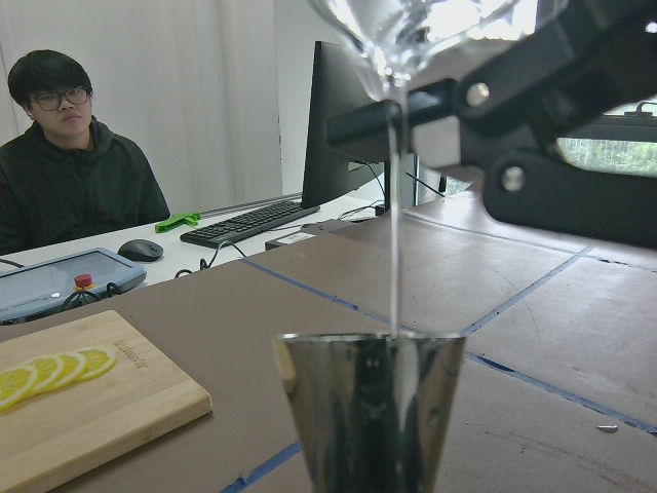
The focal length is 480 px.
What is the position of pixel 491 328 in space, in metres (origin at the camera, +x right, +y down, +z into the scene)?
(0.189, 0.092, 0.557)

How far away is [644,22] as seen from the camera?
0.078 metres

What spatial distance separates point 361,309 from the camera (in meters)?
0.610

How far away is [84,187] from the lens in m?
1.468

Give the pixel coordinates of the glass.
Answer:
(412, 31)

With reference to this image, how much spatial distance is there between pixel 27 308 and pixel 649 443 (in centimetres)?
88.0

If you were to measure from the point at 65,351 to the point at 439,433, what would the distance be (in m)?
0.478

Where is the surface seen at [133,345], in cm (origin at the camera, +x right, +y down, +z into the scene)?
(-20.5, 10.1, 50.1)

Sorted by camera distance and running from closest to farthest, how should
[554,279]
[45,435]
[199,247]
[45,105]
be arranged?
[45,435], [554,279], [199,247], [45,105]

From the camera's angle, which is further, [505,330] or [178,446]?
[505,330]

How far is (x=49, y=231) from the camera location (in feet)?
4.708

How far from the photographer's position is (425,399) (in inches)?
4.51

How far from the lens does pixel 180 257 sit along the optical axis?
112.1cm

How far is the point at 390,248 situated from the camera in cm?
83.7

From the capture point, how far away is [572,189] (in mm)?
83

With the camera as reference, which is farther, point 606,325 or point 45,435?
point 606,325

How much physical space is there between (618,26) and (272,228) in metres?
1.270

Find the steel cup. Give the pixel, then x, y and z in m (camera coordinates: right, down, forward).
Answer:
(369, 410), at (0.010, 0.038, 0.114)

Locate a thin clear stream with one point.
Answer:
(394, 206)

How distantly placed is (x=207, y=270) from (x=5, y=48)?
2.008 m
